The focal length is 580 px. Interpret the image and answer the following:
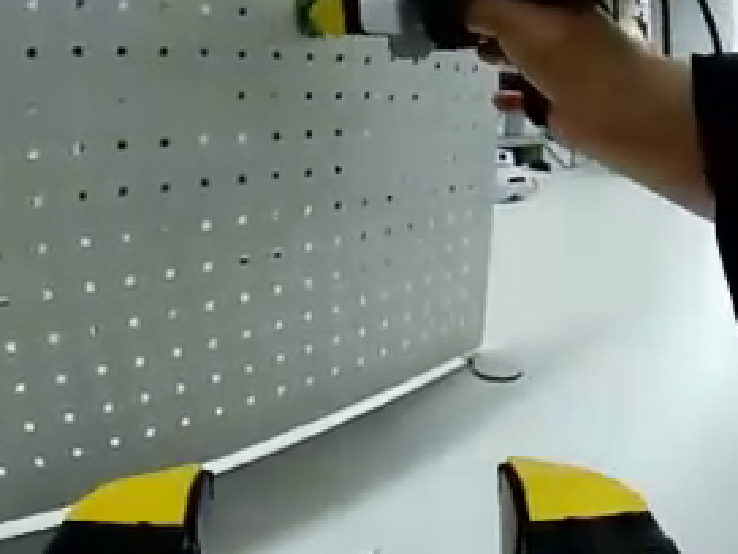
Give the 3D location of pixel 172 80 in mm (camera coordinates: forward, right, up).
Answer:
(295, -111, 108)

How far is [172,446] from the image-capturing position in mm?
357

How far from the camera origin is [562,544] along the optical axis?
0.081m

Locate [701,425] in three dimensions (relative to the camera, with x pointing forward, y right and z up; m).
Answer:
(0.429, 0.286, -0.137)

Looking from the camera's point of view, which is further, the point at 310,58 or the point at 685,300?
the point at 685,300

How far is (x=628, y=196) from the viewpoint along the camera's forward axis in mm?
1514

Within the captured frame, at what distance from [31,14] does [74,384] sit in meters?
0.206

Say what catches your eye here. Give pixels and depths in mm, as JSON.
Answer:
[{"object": "white table", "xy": [614, 338], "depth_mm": 611}, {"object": "white pegboard mounting plate", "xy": [17, 202], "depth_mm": 254}]

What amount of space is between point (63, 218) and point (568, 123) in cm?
26.1

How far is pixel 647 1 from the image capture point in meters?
1.923

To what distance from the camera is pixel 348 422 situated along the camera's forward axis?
1.517ft

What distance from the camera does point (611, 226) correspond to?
1155 millimetres

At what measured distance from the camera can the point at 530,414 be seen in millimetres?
471

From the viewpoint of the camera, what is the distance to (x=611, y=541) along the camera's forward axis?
0.080 metres

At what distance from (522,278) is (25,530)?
705 mm

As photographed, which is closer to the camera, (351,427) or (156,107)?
(156,107)

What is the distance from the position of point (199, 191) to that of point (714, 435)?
443 mm

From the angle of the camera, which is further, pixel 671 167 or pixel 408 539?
pixel 408 539
